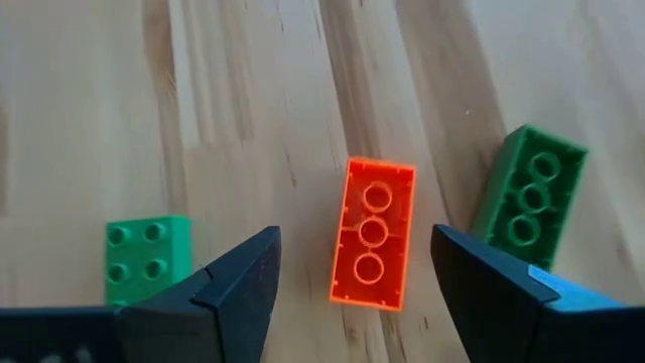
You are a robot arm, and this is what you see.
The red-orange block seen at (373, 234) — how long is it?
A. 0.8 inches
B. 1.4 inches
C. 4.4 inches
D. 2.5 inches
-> D
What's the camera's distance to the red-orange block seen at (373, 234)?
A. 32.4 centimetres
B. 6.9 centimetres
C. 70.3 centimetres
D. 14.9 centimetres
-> D
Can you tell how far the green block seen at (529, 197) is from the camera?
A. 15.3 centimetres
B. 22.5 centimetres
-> A
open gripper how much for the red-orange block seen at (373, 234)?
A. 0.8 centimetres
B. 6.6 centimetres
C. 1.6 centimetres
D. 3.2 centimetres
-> D
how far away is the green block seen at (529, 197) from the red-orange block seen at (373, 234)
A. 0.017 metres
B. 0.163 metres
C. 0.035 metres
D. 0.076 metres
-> D
